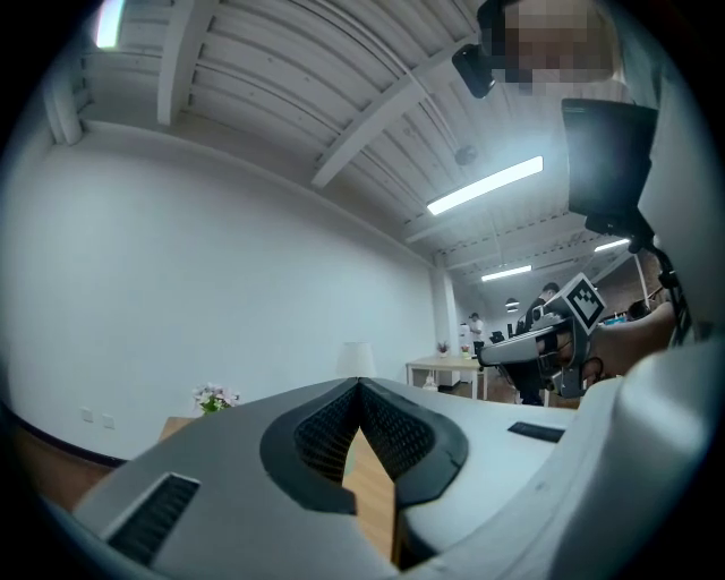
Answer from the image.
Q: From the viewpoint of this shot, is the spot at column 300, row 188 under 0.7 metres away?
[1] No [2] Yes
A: [1]
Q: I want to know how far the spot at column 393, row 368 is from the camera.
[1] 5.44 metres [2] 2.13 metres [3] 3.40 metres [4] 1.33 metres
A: [2]
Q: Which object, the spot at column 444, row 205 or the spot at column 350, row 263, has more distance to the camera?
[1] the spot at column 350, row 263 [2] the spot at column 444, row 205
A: [1]
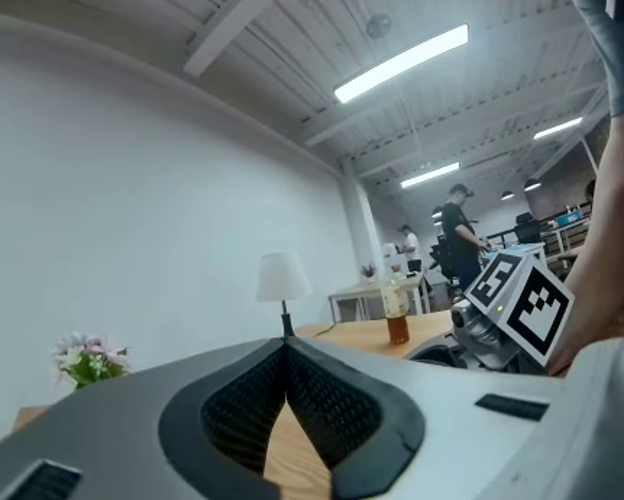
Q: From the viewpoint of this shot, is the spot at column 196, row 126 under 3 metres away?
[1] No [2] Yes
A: [2]
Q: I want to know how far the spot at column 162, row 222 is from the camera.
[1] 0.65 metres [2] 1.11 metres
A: [2]
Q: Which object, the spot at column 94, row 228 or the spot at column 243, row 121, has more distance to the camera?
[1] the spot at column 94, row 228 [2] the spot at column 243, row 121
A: [2]
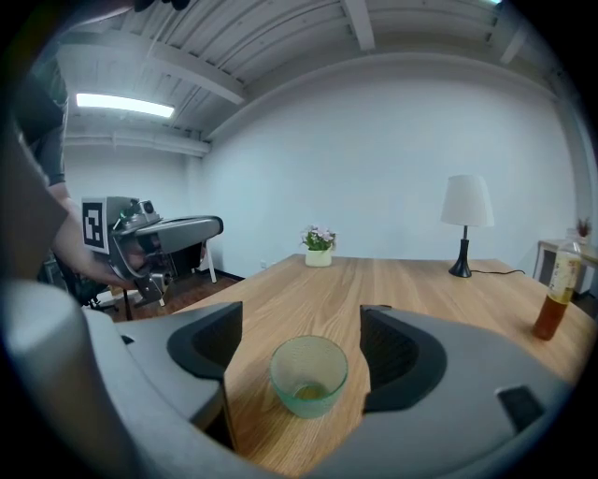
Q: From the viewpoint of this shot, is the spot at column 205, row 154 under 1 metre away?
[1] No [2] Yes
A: [1]
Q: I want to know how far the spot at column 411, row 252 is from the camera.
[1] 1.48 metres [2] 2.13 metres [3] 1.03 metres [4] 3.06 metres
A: [3]
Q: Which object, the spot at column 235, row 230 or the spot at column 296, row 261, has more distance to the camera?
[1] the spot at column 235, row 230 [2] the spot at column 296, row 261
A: [1]
